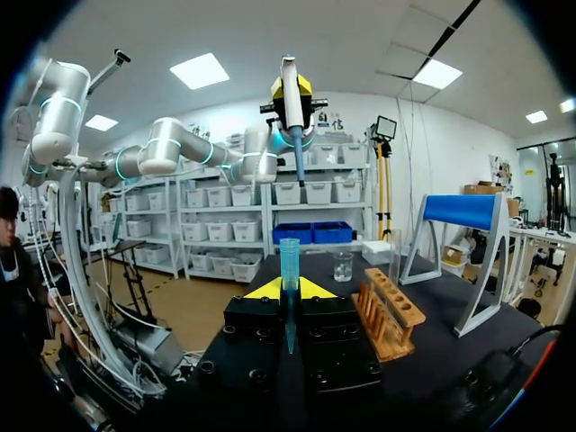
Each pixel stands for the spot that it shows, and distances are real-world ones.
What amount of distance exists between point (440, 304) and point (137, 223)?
3369 mm

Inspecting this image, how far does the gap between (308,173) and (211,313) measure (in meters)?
1.93

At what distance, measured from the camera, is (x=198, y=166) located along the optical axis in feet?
6.89

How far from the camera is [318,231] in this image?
6.378ft

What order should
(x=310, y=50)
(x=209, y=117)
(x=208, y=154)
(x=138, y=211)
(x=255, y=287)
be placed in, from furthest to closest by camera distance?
(x=209, y=117)
(x=138, y=211)
(x=310, y=50)
(x=208, y=154)
(x=255, y=287)

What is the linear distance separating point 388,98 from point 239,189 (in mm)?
2652

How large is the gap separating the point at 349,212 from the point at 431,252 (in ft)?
4.76

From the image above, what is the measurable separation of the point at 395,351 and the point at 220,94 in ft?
10.31

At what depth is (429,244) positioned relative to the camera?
7.438 ft

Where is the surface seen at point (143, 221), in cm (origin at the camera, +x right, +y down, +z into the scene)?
(-240.7, 18.9, 238.8)

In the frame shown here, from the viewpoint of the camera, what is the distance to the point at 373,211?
1943mm

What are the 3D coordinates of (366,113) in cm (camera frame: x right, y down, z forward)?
(111.4, -143.4, 241.1)

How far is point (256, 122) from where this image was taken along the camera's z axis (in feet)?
8.34

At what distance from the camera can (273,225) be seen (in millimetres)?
2303

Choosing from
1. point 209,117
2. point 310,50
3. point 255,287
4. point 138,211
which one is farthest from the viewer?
point 209,117

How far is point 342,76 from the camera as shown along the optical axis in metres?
2.00

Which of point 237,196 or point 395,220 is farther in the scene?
point 395,220

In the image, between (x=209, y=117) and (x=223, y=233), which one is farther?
(x=209, y=117)

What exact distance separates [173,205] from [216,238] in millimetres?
915

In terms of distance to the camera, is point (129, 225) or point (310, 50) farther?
point (129, 225)

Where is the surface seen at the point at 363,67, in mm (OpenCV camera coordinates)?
(888, -1783, 1744)

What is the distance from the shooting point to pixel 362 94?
2402 millimetres

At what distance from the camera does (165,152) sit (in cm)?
46.8
